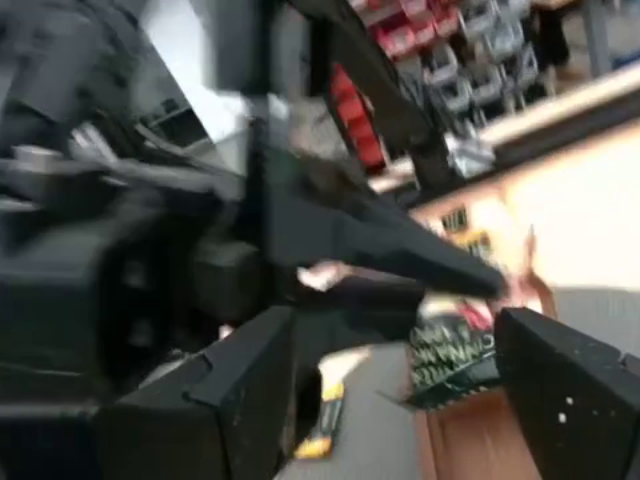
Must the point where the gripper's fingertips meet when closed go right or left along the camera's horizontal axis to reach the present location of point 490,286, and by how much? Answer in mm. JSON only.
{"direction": "right", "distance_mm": 33}

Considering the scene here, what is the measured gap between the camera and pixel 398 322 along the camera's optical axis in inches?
5.55

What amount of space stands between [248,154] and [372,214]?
0.05 meters

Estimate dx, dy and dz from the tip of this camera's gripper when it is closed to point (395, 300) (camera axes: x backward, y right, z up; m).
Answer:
(-0.038, 0.007, -0.002)

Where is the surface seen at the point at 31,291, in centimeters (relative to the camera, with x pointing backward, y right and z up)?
(-10.8, -6.9, -1.2)

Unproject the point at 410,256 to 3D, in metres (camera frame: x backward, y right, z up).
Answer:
(-0.133, 0.028, -0.005)

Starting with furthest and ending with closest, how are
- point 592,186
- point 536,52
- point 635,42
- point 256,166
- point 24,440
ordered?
point 635,42 → point 536,52 → point 592,186 → point 256,166 → point 24,440

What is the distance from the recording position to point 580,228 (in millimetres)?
402

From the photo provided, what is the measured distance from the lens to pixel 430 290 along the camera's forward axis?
0.14 metres

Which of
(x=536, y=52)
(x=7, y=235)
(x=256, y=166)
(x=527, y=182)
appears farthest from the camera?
(x=536, y=52)

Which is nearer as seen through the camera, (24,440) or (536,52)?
(24,440)

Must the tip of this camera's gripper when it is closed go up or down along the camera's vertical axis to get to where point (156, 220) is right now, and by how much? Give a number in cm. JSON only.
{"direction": "up", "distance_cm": 2.5}

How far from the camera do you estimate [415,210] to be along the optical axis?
595mm

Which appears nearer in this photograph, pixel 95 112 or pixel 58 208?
pixel 58 208

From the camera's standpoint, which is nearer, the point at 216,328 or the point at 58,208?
the point at 58,208

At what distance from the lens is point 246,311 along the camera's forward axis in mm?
146

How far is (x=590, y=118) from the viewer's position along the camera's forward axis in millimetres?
542

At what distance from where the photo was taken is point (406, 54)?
77.63 inches

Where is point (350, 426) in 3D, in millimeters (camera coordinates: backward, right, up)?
(-344, 25, -150)

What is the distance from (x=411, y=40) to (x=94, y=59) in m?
2.01

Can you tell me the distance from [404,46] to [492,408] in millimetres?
1963

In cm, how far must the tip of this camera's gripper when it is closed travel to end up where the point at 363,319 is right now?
3.7

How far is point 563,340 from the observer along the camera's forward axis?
0.252ft

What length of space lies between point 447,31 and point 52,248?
208.6cm

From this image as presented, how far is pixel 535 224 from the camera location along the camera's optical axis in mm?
442

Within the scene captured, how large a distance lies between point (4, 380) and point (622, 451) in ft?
0.45

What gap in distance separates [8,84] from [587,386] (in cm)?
19.5
